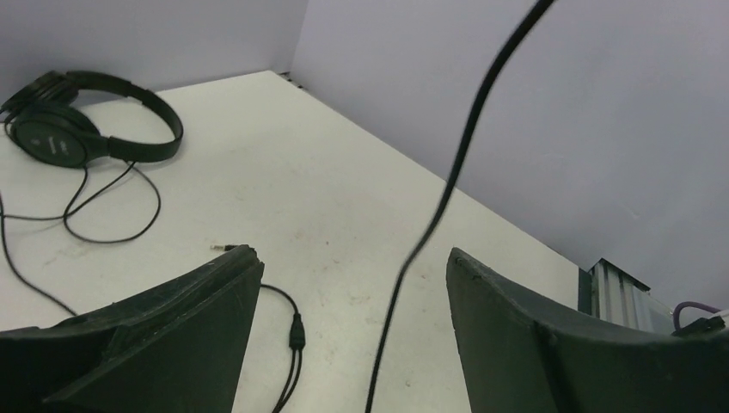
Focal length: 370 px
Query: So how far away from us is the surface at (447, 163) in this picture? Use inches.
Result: 29 inches.
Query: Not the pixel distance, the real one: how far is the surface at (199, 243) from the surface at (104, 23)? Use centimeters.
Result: 31 centimeters.
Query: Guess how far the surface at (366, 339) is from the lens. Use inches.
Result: 15 inches.
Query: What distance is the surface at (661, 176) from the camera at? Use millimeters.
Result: 587 millimeters.
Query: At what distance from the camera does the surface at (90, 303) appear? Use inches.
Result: 12 inches.
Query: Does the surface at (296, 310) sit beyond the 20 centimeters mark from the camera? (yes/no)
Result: Yes.
